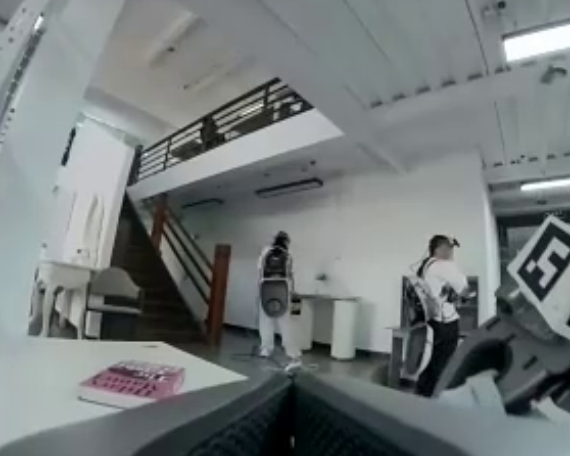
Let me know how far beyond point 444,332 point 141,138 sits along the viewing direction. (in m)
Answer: 4.49 m
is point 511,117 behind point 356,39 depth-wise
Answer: yep
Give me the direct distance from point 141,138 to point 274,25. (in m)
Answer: 6.14 m
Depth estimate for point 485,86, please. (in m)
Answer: 2.22 m
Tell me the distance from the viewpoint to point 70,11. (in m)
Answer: 0.95 m
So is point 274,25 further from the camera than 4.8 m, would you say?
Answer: nope
